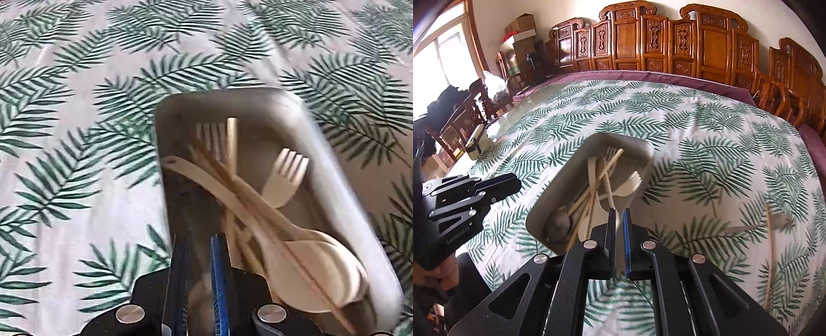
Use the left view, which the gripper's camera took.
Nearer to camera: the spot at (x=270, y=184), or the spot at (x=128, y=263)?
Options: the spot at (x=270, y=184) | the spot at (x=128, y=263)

the spot at (x=128, y=263)

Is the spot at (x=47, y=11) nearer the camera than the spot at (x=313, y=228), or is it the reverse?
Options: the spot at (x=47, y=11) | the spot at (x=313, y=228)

the spot at (x=313, y=228)

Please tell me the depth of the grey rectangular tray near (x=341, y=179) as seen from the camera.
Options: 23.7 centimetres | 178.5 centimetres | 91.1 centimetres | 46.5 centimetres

23.7 centimetres

